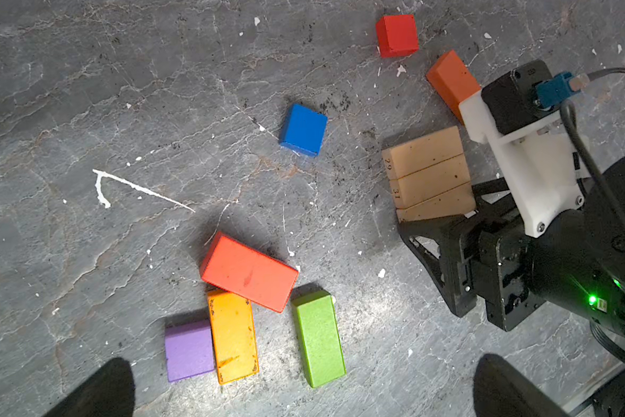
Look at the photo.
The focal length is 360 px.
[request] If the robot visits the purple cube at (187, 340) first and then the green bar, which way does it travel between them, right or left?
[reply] right
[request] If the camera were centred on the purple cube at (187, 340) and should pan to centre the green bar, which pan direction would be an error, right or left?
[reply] left
